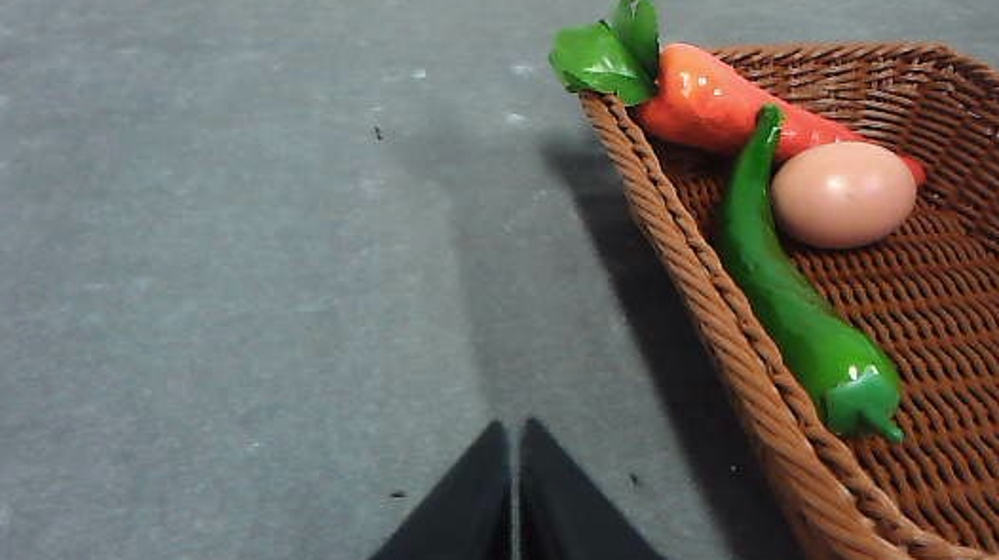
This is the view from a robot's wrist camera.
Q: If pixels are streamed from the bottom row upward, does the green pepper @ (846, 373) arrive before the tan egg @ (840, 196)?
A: yes
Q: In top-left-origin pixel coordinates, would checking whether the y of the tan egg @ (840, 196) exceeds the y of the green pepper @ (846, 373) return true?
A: no
